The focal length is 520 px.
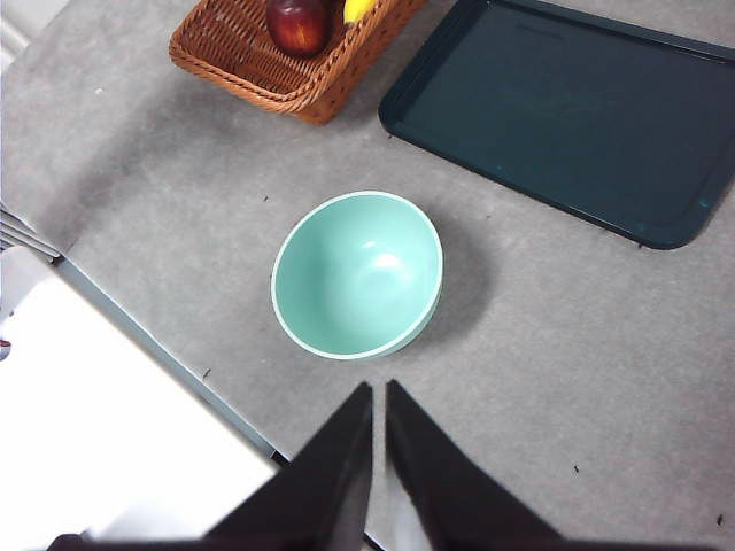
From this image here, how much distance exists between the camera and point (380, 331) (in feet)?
1.230

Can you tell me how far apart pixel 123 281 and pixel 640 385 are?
0.425 meters

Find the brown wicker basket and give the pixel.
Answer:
(247,63)

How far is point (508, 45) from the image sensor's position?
17.29 inches

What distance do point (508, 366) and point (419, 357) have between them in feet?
0.199

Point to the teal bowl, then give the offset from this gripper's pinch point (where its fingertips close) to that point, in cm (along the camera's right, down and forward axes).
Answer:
(357, 272), offset (-1.6, -3.1, 27.8)

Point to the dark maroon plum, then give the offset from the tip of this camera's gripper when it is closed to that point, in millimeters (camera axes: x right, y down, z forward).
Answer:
(298,24), offset (-72, -254, 344)

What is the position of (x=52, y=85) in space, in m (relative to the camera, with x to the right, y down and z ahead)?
(-0.395, -0.230, 0.632)

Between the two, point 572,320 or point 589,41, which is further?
point 589,41

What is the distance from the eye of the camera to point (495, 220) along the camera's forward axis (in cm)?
38.5

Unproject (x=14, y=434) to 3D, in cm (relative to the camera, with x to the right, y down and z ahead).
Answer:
(-31.1, 13.8, 44.4)

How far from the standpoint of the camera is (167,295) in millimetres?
452

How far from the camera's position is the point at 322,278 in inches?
15.57

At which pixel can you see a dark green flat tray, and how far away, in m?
(563, 116), 0.396 m

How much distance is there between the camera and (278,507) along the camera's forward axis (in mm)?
73

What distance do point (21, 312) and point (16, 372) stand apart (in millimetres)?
61

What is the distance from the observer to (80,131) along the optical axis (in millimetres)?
579

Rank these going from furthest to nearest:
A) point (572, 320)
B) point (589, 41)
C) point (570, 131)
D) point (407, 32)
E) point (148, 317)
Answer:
point (407, 32), point (148, 317), point (589, 41), point (570, 131), point (572, 320)

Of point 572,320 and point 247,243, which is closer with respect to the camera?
point 572,320

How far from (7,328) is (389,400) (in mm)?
524

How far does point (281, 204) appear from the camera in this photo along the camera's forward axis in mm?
453
